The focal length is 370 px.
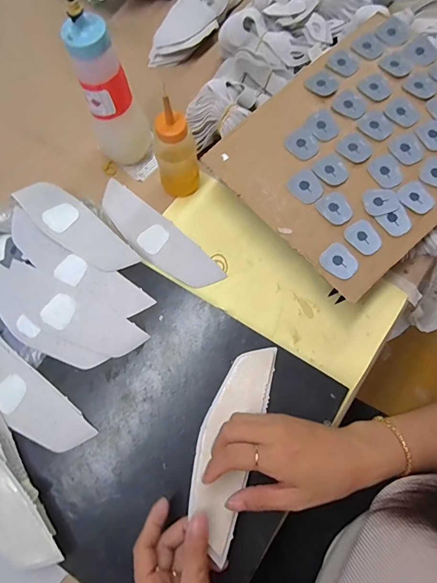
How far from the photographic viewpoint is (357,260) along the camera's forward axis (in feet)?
1.330

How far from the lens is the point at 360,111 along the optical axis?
45.0 centimetres

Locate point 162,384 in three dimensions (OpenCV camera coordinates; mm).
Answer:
(-61, 102, 409)

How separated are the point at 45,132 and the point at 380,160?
1.501 ft

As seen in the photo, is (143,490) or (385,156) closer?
(143,490)

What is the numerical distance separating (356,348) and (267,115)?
11.64 inches

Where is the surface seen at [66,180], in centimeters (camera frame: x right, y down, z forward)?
(-20.8, -15.2, 51.3)

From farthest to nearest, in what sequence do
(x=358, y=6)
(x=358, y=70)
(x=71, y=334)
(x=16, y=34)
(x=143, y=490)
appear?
1. (x=16, y=34)
2. (x=358, y=6)
3. (x=358, y=70)
4. (x=71, y=334)
5. (x=143, y=490)

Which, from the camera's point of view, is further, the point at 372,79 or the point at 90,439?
the point at 372,79

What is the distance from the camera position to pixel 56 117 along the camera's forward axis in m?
0.545

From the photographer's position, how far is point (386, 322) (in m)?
0.443

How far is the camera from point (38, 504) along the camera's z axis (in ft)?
1.195

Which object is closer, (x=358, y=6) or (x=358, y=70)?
(x=358, y=70)

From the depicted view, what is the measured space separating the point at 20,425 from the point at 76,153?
358 mm

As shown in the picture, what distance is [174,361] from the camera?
0.416 meters

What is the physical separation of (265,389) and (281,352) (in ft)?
0.149

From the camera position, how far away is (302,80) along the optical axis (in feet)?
1.525

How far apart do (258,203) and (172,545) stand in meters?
0.349

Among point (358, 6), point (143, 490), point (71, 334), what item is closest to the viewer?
point (143, 490)

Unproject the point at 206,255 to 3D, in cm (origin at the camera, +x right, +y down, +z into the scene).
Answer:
(-1.5, -4.5, 47.6)

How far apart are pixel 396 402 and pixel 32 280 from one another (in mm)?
1068

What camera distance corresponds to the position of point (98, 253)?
0.444m

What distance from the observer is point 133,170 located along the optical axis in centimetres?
51.7
